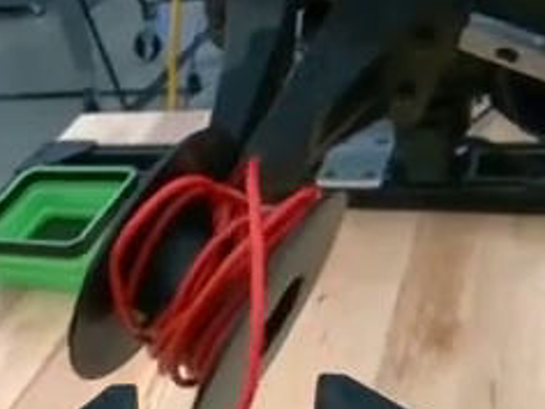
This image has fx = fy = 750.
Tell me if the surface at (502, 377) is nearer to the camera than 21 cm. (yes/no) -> No.
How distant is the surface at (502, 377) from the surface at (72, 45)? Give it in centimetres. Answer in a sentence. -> Between the surface at (72, 45) and the surface at (502, 377), the distance is 262 cm.
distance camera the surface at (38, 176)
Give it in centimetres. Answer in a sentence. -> In this image, the depth of the surface at (38, 176) is roughly 66 cm.
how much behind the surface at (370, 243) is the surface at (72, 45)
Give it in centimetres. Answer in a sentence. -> The depth of the surface at (72, 45) minus the depth of the surface at (370, 243) comes out to 224 cm.
